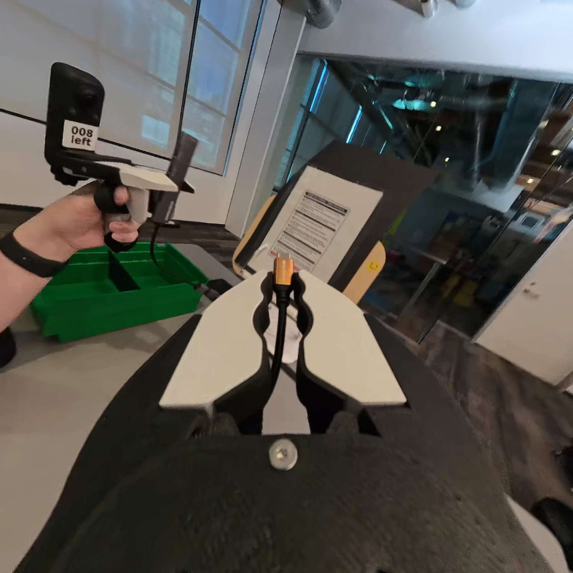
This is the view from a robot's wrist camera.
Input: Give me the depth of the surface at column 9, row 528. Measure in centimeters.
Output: 23.7
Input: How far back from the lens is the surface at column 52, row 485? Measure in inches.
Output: 10.7
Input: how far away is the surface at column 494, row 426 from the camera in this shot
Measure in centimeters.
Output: 184.5
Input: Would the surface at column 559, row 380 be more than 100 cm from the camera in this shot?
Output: yes
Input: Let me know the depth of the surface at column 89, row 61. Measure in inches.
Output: 80.1
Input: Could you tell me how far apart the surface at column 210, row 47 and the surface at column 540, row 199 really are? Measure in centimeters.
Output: 417.7
